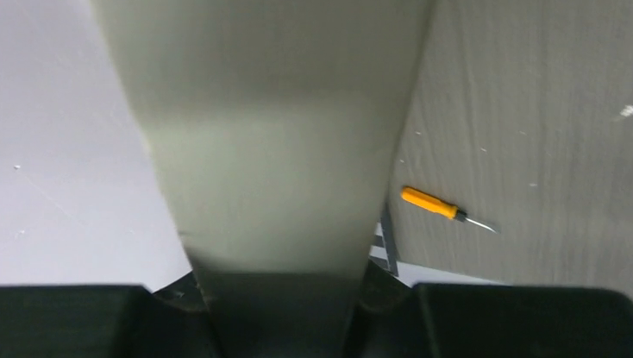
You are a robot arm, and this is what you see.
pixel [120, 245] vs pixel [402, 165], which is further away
pixel [120, 245]
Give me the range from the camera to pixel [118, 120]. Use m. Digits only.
0.573
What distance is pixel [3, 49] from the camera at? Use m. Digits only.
0.439
